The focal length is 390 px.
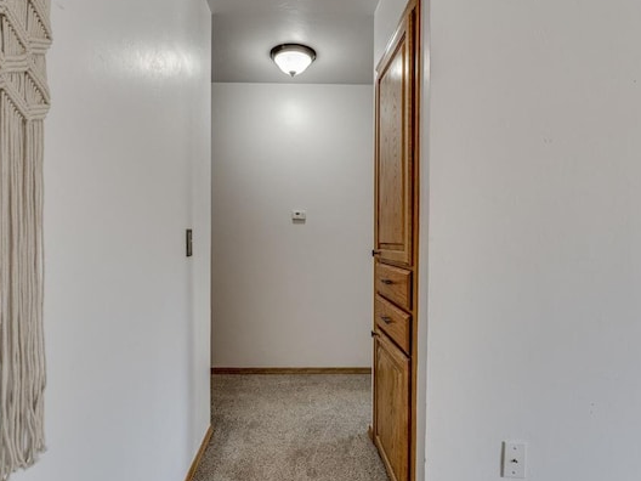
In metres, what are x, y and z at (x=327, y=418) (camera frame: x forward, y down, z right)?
(2.34, 1.08, 0.04)

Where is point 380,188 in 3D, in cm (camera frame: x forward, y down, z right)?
(192, -25, 29)

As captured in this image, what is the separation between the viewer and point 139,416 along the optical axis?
116 cm

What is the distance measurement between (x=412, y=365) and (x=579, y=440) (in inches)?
22.5

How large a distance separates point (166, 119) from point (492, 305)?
4.31 feet

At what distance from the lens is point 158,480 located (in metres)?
1.31

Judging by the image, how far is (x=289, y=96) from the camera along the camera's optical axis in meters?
3.15

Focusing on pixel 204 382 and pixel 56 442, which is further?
pixel 204 382

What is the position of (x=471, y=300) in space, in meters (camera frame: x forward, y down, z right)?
(1.31, 0.20, 0.50)

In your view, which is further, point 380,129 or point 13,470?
point 380,129

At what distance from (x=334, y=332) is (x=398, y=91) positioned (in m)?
2.11

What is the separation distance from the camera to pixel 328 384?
115 inches

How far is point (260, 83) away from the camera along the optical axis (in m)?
3.11

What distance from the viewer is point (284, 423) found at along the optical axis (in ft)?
7.42

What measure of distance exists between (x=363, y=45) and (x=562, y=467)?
2357 mm

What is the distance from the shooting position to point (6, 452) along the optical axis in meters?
0.58

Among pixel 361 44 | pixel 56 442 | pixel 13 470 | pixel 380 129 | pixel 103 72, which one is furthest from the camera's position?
pixel 361 44

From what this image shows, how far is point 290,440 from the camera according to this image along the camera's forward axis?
81.5 inches

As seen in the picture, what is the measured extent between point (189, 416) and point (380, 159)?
1.49 m

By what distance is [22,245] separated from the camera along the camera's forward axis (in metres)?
0.61

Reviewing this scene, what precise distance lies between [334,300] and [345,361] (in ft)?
1.65

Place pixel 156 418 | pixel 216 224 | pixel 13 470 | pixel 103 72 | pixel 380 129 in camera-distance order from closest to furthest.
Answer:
pixel 13 470, pixel 103 72, pixel 156 418, pixel 380 129, pixel 216 224

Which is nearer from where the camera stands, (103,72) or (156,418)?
(103,72)
